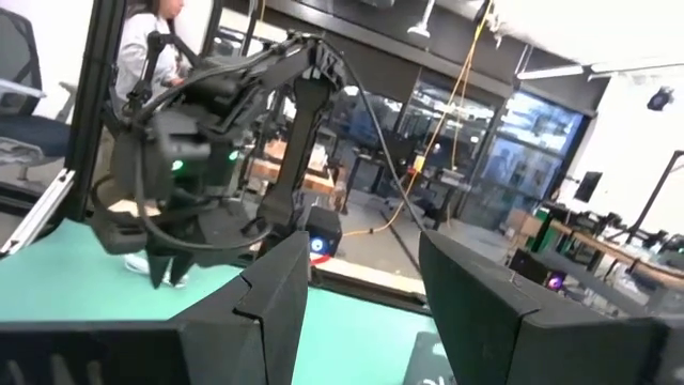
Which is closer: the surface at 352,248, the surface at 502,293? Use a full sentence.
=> Between the surface at 352,248 and the surface at 502,293, the one more in the foreground is the surface at 502,293.
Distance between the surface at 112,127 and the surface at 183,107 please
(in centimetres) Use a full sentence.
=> A straight line from the surface at 112,127 to the surface at 183,107 would be 36.9 cm long.
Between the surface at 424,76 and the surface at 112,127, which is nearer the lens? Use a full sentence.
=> In the depth comparison of the surface at 112,127 and the surface at 424,76, the closer one is the surface at 112,127.
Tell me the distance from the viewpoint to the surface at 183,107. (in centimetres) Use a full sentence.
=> The surface at 183,107 appears at a camera distance of 31.3 cm.
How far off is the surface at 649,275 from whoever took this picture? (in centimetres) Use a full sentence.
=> The distance between the lens and the surface at 649,275 is 252.7 cm.
